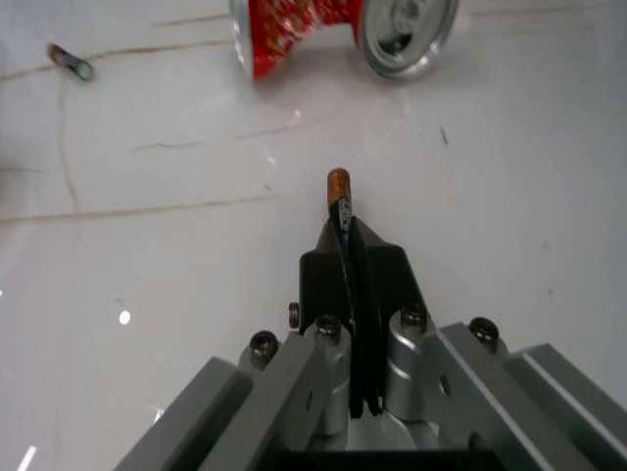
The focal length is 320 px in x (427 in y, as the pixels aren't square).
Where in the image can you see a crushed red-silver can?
[339, 9]

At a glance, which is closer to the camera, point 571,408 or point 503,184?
point 571,408

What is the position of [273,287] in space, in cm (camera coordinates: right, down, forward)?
(-1.6, 1.7, 14.3)

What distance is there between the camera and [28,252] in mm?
172

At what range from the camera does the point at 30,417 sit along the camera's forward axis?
0.426 feet

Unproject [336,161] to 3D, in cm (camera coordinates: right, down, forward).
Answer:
(1.6, -3.2, 17.8)

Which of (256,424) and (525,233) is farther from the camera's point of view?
(525,233)

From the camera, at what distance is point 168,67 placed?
0.25 m

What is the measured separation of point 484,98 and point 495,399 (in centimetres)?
16.9

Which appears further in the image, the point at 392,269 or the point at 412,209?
the point at 412,209

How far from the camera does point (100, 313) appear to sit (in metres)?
0.15

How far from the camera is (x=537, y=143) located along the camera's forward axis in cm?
16.7

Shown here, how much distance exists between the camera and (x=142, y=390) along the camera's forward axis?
12.7cm

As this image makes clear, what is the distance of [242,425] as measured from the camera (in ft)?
0.20

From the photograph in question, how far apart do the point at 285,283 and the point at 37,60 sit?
0.985ft

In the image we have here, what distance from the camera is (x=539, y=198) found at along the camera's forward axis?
151mm

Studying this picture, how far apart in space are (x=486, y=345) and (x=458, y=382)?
0.056ft

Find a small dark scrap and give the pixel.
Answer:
[70, 62]

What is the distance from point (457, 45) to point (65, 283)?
0.26 metres
